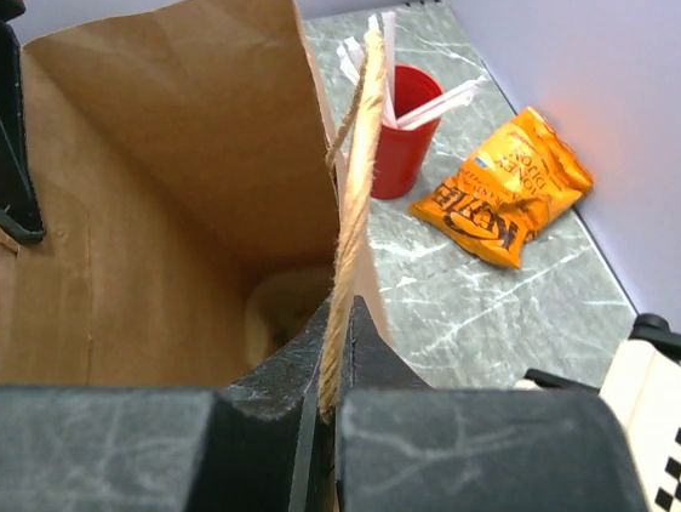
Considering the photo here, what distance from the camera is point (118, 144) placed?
0.836 ft

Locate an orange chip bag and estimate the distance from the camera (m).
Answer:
[505, 191], 0.670 m

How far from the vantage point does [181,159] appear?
0.282 metres

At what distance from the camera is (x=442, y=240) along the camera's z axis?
2.178 feet

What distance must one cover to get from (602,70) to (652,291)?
0.303 metres

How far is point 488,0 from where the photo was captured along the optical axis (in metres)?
0.766

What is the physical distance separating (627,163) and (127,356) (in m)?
0.630

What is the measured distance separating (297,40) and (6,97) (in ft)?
0.399

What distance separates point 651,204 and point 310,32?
596mm

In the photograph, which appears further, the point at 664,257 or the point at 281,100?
the point at 664,257

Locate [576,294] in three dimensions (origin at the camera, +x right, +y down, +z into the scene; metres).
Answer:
(0.327, 0.053, 0.645)

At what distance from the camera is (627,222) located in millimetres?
632

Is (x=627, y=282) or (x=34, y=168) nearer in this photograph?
(x=34, y=168)

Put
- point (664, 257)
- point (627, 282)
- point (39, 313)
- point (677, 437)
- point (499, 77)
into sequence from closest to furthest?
point (39, 313), point (677, 437), point (664, 257), point (627, 282), point (499, 77)

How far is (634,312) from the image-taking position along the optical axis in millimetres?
640

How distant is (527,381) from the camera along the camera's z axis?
56.5 centimetres

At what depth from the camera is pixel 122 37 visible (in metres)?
0.213

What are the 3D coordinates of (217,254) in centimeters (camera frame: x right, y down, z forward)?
(-9.5, -0.2, 37.4)
